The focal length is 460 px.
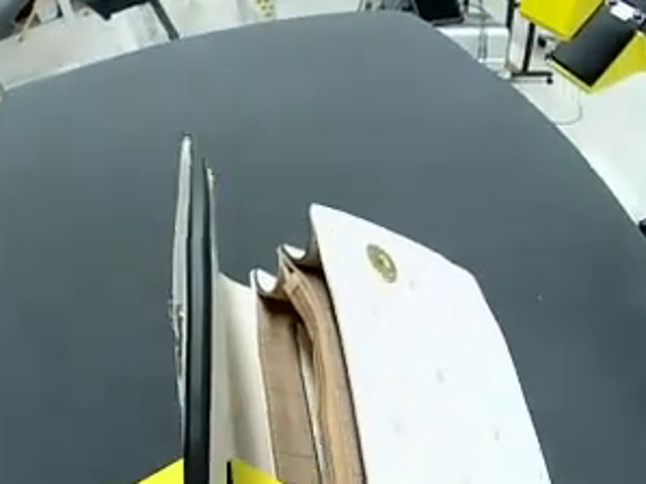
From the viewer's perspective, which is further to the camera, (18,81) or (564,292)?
(18,81)

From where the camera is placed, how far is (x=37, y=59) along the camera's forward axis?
9.815ft

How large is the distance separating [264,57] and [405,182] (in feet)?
0.987

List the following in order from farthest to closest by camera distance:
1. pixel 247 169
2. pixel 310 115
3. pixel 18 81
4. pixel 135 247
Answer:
pixel 18 81, pixel 310 115, pixel 247 169, pixel 135 247

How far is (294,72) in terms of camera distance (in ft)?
1.747

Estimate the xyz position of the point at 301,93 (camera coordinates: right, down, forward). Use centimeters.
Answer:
(-1.8, -16.5, 49.5)

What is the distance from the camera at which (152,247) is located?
1.120 ft

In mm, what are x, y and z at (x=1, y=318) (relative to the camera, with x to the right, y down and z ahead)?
(-253, 56, 294)

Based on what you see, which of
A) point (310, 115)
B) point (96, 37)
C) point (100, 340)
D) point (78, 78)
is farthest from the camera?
point (96, 37)

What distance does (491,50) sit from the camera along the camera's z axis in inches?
74.38

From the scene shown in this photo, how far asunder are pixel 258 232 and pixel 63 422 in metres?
0.198

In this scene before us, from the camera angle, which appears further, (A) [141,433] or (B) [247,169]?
(B) [247,169]

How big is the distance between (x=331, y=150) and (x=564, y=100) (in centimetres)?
224.3

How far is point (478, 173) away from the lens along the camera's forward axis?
39.7 cm

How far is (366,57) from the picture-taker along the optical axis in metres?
0.560

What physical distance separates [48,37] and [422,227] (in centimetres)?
433.6

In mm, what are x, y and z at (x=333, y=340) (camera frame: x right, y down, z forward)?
(4, 33, 155)

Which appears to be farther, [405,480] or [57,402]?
[57,402]

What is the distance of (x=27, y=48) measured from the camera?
3.257 meters

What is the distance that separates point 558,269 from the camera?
0.324m

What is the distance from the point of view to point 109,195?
389mm

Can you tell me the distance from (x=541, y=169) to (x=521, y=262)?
13.0 cm

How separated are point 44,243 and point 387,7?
6.879 ft
